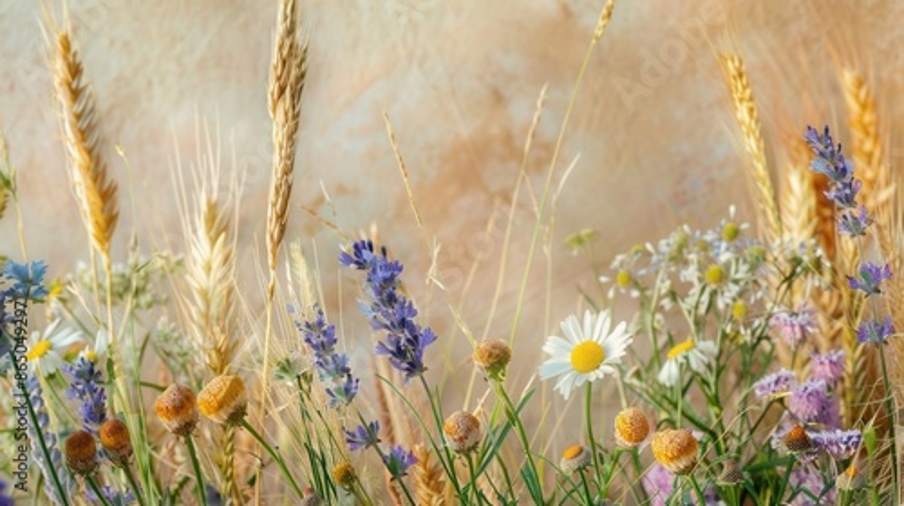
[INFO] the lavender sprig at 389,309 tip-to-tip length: 5.2 centimetres
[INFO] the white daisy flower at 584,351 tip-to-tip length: 3.9 centimetres
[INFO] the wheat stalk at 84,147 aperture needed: 1.4 centimetres
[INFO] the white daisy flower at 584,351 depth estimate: 80.6 centimetres
